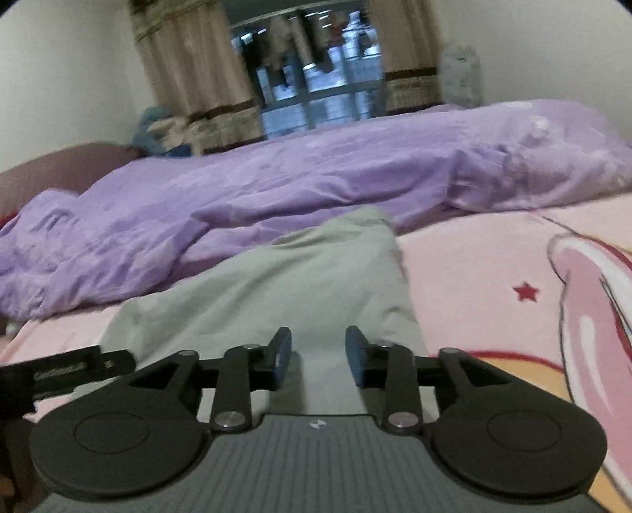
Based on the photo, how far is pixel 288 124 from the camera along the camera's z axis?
315.6 cm

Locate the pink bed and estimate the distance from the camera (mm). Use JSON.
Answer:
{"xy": [474, 257], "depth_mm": 266}

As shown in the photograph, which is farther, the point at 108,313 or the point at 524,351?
the point at 108,313

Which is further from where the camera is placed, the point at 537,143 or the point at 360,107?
the point at 360,107

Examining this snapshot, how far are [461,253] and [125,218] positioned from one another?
638 mm

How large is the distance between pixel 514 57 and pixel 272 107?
259.2cm

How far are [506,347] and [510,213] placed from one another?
0.755 ft

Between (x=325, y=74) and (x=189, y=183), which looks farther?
(x=325, y=74)

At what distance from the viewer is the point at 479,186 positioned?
1.136 feet

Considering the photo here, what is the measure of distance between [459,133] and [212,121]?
1.949 metres

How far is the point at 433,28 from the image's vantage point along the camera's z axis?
1718 mm

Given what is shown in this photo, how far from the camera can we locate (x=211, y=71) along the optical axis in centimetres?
176.9

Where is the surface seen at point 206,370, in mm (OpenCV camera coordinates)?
(-36, 34, 86)

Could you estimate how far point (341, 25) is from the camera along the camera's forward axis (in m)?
2.187

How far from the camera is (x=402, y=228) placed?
0.351 meters

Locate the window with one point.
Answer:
[316, 79]

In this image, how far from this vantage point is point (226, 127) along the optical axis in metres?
1.945

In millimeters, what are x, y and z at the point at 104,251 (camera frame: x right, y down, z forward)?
(-364, -23, 408)

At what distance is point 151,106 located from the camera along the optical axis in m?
2.023
